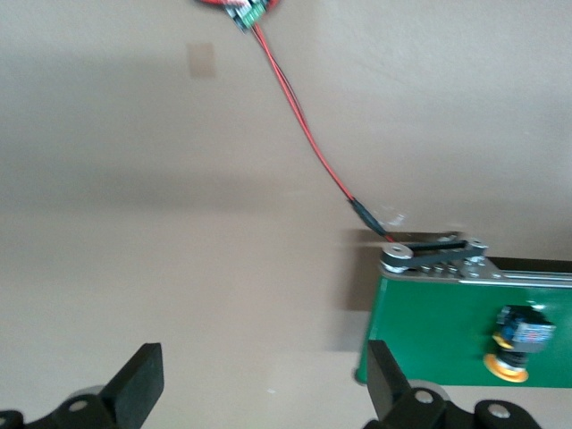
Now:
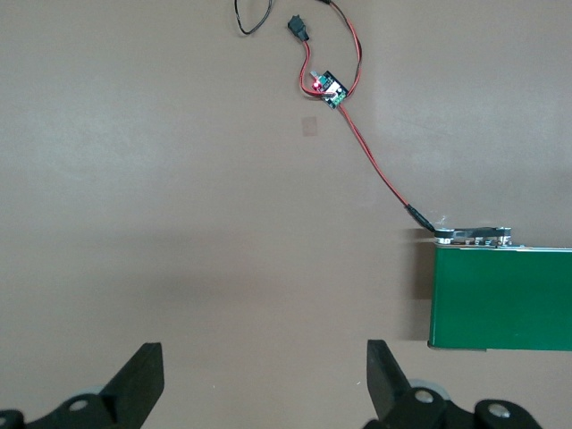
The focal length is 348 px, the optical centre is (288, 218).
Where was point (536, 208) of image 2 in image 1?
[525, 211]
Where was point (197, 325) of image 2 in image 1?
[59, 335]
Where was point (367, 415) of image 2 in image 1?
[281, 416]
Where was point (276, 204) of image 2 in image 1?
[154, 187]
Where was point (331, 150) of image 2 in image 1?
[239, 107]
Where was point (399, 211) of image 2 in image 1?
[339, 205]
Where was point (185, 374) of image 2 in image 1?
[55, 384]
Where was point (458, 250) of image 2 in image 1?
[411, 283]
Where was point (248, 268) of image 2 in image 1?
[121, 271]
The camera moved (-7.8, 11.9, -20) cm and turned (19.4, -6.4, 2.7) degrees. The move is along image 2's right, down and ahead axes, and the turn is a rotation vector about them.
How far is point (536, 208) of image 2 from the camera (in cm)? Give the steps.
In image 1: (525, 211)
Lens distortion: small
Corrected for the turn = (525, 211) rotated by (-19.4, 6.4, -2.7) degrees = (603, 324)
Shift in y = 324 - 208 = 116 px
Pixels from centre = 324 - 218 = 106 px
Depth = (focal length * move down - pixels from centre * move ahead) / shift = (348 * 11.9 - 106 * (-20)) / 116 = (4141.2 - (-2120)) / 116 = 6261.2 / 116 = 54.0 cm
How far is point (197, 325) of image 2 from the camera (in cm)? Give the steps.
In image 1: (59, 335)
Lens distortion: small
Corrected for the turn = (59, 335) rotated by (-19.4, 6.4, -2.7) degrees = (82, 487)
Shift in y = 487 - 325 = 162 px
Pixels from centre = 487 - 218 = 269 px
Depth = (focal length * move down - pixels from centre * move ahead) / shift = (348 * 11.9 - 269 * (-20)) / 162 = (4141.2 - (-5380)) / 162 = 9521.2 / 162 = 58.8 cm
